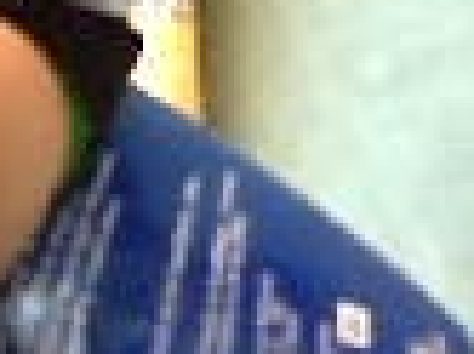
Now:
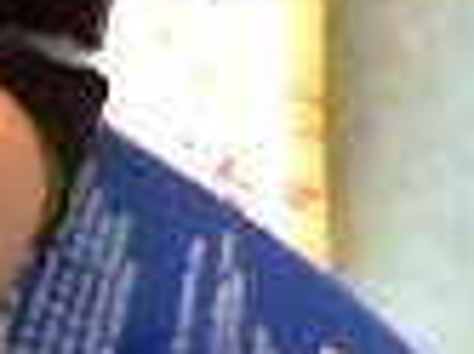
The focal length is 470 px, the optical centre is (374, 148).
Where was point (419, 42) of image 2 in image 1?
[278, 124]
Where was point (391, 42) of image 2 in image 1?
[260, 126]
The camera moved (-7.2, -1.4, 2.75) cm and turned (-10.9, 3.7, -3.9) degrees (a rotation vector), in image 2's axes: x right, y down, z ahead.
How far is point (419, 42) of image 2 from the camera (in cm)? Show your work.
Same point in image 1: (278, 124)
Lens distortion: small
Without the rotation = (278, 124) rotated by (10.9, -3.7, 3.9) degrees = (248, 23)
Shift in x = 248 - 419 = -171 px
Pixels from centre = 248 - 374 = -126 px
Depth = (focal length * move right - pixels from centre * move ahead) / shift = (470 * (-7.2) - (-126) * 2.75) / (-171) = (-3384 - (-346.5)) / (-171) = -3037.5 / (-171) = 17.8 cm
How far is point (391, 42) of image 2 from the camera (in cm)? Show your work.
Same point in image 1: (260, 126)
Lens distortion: small
Without the rotation = (260, 126) rotated by (10.9, -3.7, 3.9) degrees = (228, 24)
Shift in x = 228 - 391 = -163 px
Pixels from centre = 228 - 374 = -146 px
Depth = (focal length * move right - pixels from centre * move ahead) / shift = (470 * (-7.2) - (-146) * 2.75) / (-163) = (-3384 - (-401.5)) / (-163) = -2982.5 / (-163) = 18.3 cm
